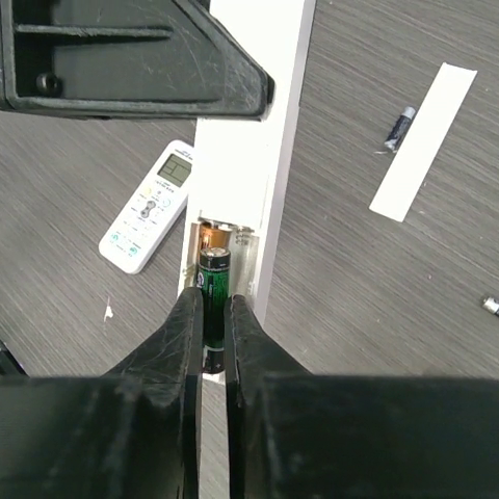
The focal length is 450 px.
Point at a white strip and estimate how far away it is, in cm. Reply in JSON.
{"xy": [423, 140], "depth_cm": 38.3}
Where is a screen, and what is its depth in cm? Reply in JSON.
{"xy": [175, 169], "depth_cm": 42.2}
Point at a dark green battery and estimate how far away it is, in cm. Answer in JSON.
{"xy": [213, 279], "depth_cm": 14.0}
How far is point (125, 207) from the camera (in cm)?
42.6
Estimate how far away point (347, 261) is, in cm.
37.5
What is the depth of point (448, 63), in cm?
39.6
